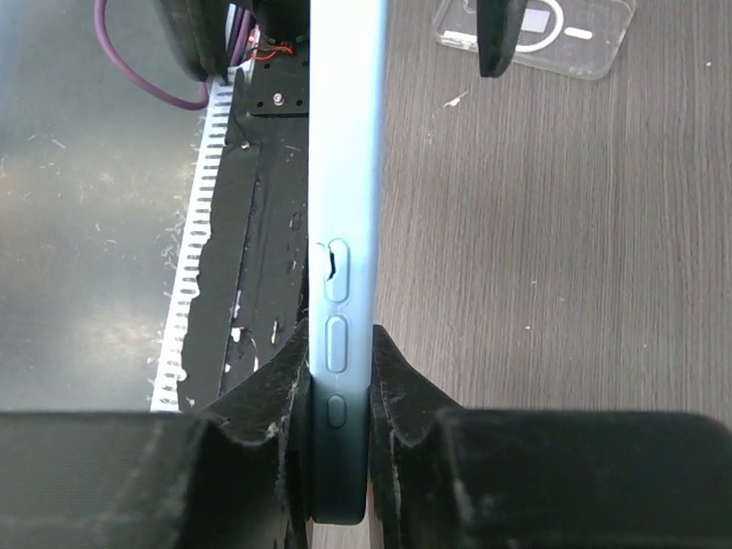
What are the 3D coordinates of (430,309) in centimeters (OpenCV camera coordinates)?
(5.1, 2.7, 39.2)

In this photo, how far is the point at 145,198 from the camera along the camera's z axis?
0.483 metres

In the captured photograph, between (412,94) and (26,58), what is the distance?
0.472 metres

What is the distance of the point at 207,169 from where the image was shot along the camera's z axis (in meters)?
0.470

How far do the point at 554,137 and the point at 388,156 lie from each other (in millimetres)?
134

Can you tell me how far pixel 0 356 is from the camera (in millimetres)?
489

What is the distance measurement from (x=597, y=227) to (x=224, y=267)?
310 millimetres

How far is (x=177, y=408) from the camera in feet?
1.402

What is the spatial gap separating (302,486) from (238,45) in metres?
0.494

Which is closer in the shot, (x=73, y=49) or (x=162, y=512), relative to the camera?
(x=162, y=512)

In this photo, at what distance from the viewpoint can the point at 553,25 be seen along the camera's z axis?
41.3 cm

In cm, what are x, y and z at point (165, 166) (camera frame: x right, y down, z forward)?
(-19.9, -10.7, 48.5)

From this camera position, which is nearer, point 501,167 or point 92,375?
point 501,167

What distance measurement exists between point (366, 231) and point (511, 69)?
38.8cm

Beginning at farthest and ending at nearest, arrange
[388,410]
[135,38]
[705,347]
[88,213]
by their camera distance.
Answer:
1. [135,38]
2. [88,213]
3. [705,347]
4. [388,410]

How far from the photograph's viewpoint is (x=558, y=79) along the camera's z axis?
40.4 cm

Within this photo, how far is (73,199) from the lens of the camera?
50.7 centimetres

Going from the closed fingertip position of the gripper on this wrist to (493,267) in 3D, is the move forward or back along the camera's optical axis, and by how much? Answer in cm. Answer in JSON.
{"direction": "forward", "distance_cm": 23.7}

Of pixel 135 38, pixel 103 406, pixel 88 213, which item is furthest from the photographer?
pixel 135 38

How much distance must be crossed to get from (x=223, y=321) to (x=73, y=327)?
0.545 feet

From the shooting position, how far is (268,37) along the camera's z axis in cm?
46.3

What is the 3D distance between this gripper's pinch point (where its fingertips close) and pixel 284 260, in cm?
29.3

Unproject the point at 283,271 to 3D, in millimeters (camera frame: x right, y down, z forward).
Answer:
(-73, -2, 431)

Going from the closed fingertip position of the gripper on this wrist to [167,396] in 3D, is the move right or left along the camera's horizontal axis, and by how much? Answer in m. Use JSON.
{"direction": "left", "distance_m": 0.169}

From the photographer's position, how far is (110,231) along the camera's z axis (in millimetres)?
486

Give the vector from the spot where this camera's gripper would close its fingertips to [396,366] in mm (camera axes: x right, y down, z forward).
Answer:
(13, 2, -45)

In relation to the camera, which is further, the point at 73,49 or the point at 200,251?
the point at 73,49
